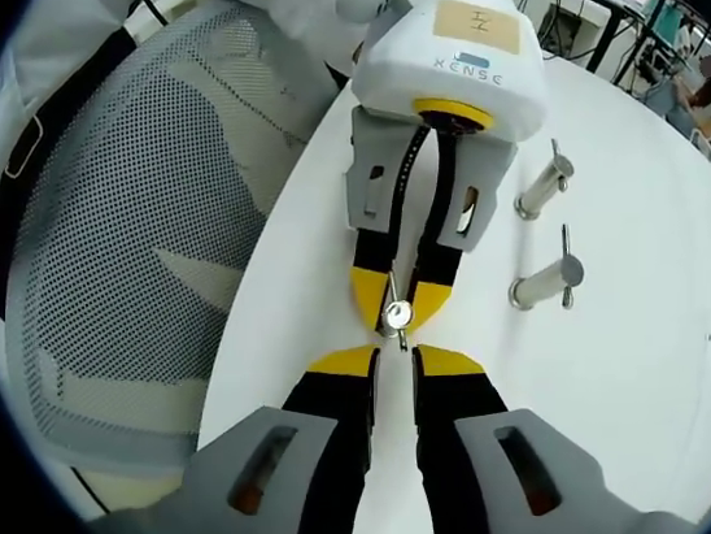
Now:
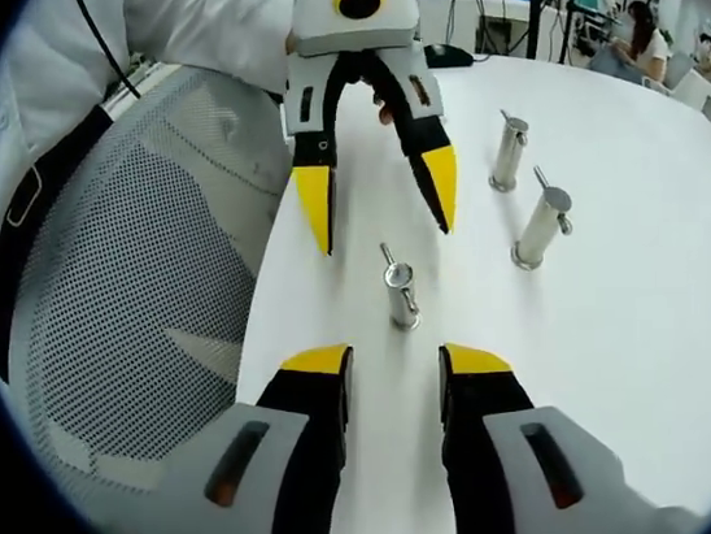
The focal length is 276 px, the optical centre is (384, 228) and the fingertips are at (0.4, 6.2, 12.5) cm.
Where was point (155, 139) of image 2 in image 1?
[177, 68]
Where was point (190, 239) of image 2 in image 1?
[200, 172]
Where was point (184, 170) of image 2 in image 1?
[205, 99]
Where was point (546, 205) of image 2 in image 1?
[558, 273]
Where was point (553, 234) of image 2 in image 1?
[553, 295]
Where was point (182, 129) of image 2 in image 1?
[210, 62]
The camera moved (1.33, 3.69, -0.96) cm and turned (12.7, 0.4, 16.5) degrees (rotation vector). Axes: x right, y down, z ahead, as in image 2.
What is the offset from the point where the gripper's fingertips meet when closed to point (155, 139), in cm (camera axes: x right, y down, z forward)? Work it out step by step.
Same point in image 1: (177, 68)
Lens distortion: large, but it has little effect on this depth
Corrected for the turn = (177, 68) rotated by (-12.7, -0.4, -16.5) degrees = (163, 199)
Disparity in y = 199 − 139 = 60 px
Pixels from centre = 199 − 228 = -29 px
Depth = (focal length × move down − pixels from centre × move ahead) ÷ disparity = (276 × 3.69 − (-29) × (-0.96)) ÷ 60 = (1018.44 − 27.84) ÷ 60 = 990.6 ÷ 60 = 16.5 cm
Right of the camera ≈ -19.7 cm
Down from the camera ≈ -7.6 cm
Offset = (right, down, depth) − fingertips = (-19.7, -7.6, 16.5) − (0.4, 6.2, 12.5) = (-20.1, -13.8, 4.0) cm
Between the fingers? no
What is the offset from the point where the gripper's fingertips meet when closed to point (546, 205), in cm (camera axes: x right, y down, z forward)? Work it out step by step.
Same point in image 1: (558, 273)
Lens distortion: large, but it has little effect on this depth
Corrected for the turn = (558, 273) rotated by (-12.7, -0.4, -16.5) degrees = (577, 283)
Disparity in y = 283 − 205 = 78 px
Pixels from centre = 283 − 228 = 55 px
Depth = (focal length × move down − pixels from centre × move ahead) ÷ disparity = (276 × 3.69 − 55 × (-0.96)) ÷ 78 = (1018.44 − (-52.8)) ÷ 78 = 1071.24 ÷ 78 = 13.7 cm
Right of the camera ≈ 9.2 cm
Down from the camera ≈ -1.3 cm
Offset = (right, down, depth) − fingertips = (9.2, -1.3, 13.7) − (0.4, 6.2, 12.5) = (8.8, -7.5, 1.2) cm
Between the fingers? no
